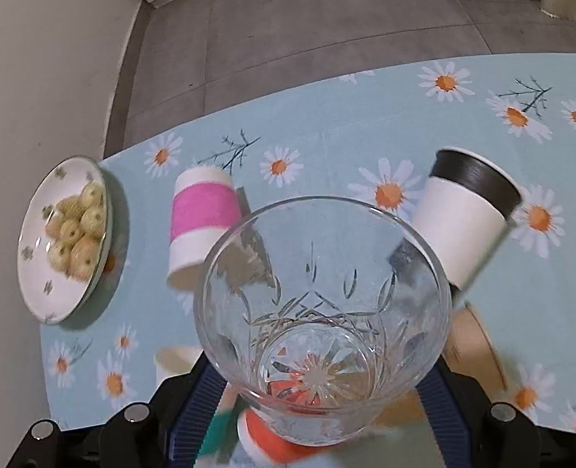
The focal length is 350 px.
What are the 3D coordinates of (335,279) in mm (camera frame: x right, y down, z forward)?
(16, 15, 117)

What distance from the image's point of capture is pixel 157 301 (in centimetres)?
32.9

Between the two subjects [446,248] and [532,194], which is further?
[532,194]

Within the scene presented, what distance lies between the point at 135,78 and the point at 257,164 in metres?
1.055

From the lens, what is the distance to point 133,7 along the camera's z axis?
43.22 inches

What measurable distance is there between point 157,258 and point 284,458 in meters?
0.228

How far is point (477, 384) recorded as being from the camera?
8.1cm

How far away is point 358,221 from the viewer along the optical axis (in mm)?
108

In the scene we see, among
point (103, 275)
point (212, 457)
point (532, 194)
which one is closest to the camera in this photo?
point (532, 194)

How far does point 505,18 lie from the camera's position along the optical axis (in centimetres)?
72.4

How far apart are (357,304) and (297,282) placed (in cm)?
2.2

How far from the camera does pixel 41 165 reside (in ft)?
2.292

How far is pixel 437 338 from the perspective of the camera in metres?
0.083

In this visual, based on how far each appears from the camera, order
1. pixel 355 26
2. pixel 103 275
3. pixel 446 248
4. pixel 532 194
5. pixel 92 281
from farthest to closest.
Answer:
1. pixel 355 26
2. pixel 103 275
3. pixel 92 281
4. pixel 532 194
5. pixel 446 248

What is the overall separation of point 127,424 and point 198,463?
0.278 m

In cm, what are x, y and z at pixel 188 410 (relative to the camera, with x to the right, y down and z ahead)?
(-2.7, 4.5, 7.9)

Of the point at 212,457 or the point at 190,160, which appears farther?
the point at 190,160

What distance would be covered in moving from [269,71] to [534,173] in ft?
2.661

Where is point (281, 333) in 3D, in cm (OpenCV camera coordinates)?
(-0.3, 3.6, 12.4)

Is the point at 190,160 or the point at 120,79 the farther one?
the point at 120,79

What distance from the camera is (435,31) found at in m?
0.778

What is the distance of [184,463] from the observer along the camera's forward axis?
2.77 inches

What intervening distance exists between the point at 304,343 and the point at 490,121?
274 millimetres
